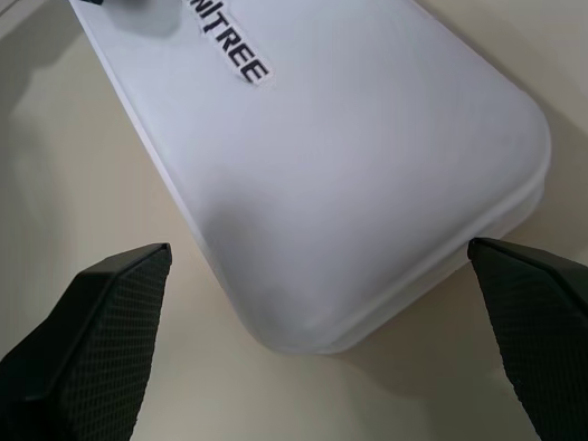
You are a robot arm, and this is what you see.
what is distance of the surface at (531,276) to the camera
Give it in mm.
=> 77 mm.
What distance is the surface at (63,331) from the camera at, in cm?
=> 6.1 cm.
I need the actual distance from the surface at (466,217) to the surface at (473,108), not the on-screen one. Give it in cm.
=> 2.6 cm.
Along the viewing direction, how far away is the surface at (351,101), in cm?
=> 11.4 cm.
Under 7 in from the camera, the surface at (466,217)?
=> Yes.
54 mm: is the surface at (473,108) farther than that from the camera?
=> Yes.
